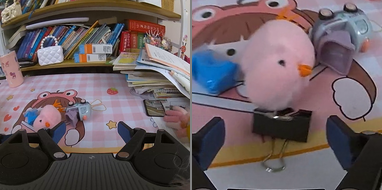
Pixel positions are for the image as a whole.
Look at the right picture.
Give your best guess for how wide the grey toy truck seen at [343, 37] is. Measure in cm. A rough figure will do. Around 5 cm
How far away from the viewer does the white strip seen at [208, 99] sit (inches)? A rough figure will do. Around 8 in
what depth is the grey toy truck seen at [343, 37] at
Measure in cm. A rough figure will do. Around 21 cm
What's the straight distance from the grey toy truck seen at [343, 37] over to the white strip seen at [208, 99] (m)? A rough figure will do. Around 0.13 m
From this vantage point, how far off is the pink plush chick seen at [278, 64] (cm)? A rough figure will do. Around 17 cm
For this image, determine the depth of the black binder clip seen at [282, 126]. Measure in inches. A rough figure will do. Around 7 in
